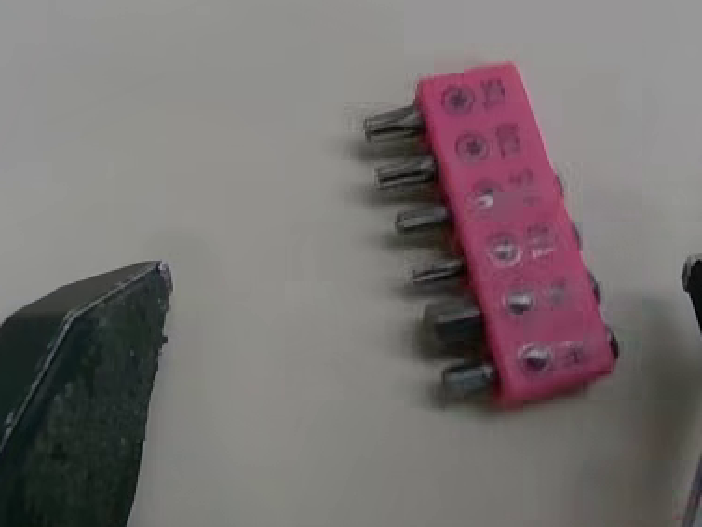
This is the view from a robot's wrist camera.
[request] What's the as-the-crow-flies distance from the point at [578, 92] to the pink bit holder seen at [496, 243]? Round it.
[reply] 3 centimeters
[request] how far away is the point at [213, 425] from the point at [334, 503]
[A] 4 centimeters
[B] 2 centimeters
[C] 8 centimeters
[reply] B
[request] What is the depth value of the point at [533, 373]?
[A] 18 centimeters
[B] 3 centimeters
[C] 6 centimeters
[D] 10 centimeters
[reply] D
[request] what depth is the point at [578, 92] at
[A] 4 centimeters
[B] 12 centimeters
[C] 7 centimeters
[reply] B
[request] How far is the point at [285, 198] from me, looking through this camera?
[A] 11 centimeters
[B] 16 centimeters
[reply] A
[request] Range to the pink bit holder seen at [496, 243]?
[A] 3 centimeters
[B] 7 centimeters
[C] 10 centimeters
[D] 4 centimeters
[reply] C
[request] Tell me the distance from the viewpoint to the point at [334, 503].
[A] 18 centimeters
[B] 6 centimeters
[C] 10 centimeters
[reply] C
